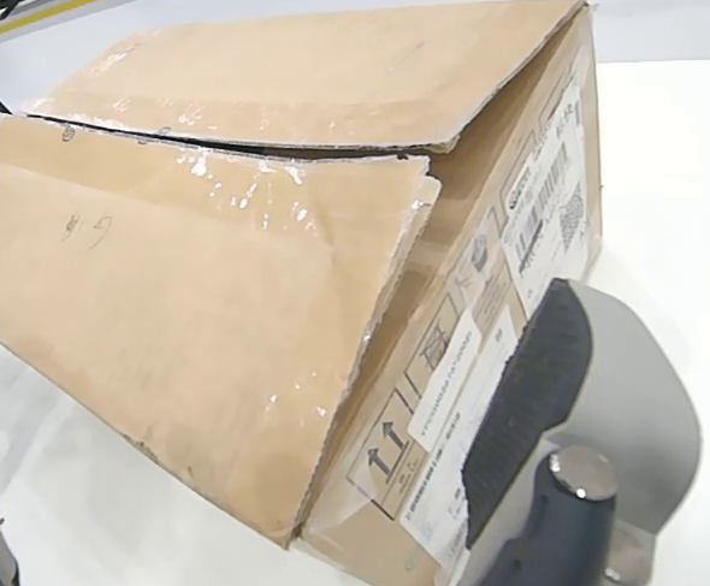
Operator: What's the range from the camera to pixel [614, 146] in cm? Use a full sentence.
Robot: Along the camera's viewing axis, pixel [614, 146] is 40.2 cm out.
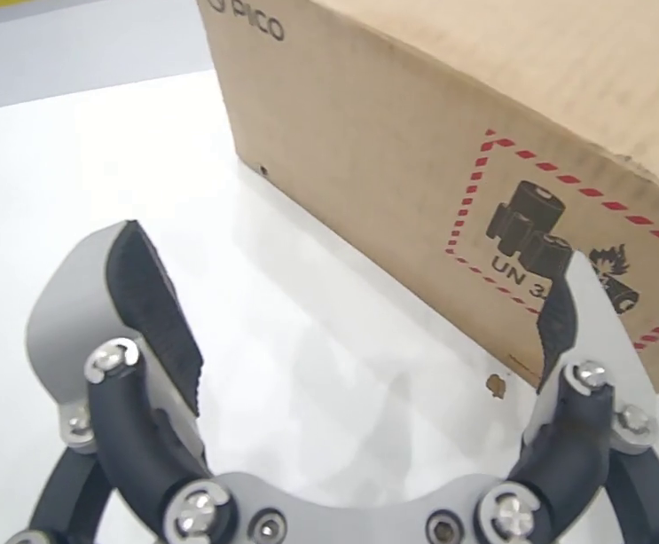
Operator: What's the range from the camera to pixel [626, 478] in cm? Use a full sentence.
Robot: Along the camera's viewing axis, pixel [626, 478] is 7.6 cm out.
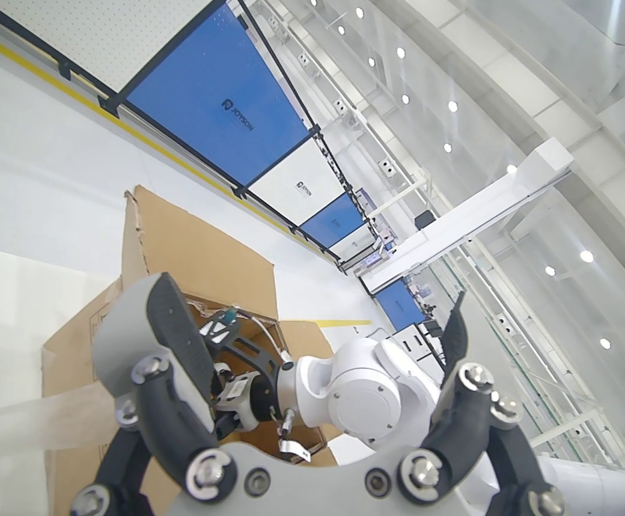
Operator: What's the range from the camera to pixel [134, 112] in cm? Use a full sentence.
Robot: Along the camera's viewing axis, pixel [134, 112] is 213.8 cm out.
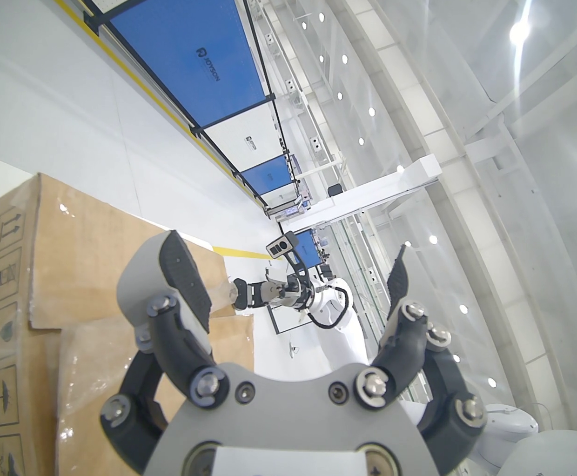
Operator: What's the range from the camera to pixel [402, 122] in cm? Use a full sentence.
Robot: Along the camera's viewing axis, pixel [402, 122] is 520.8 cm out.
